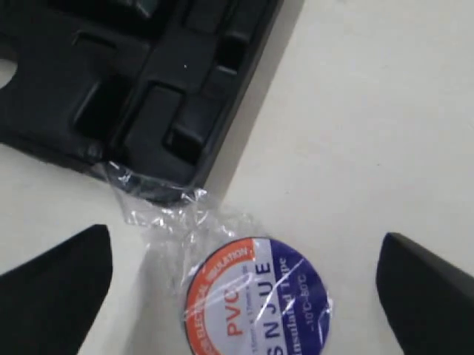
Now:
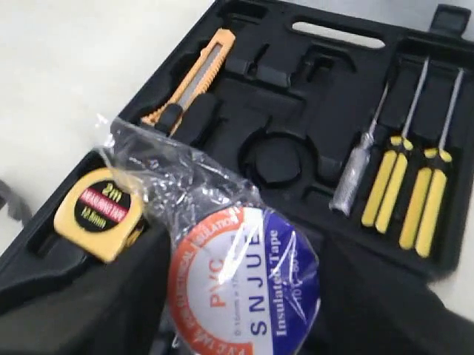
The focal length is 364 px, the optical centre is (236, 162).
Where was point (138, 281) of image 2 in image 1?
on the gripper
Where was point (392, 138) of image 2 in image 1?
out of view
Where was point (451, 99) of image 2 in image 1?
out of view
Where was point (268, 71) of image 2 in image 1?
out of view
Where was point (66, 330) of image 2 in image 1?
on the gripper
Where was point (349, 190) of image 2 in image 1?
out of view
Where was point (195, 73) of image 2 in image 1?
out of view
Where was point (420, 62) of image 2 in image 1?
out of view
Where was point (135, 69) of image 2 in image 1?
out of view
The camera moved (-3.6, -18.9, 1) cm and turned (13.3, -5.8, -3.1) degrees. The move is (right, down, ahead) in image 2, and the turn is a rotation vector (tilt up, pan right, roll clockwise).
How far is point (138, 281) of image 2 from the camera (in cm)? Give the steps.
Match in image 1: it moves with the camera, so can't triangulate
Depth by eye ≈ 9.1 cm
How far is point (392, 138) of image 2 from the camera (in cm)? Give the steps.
Match in image 1: out of view, so can't triangulate
Depth by eye ≈ 28.4 cm
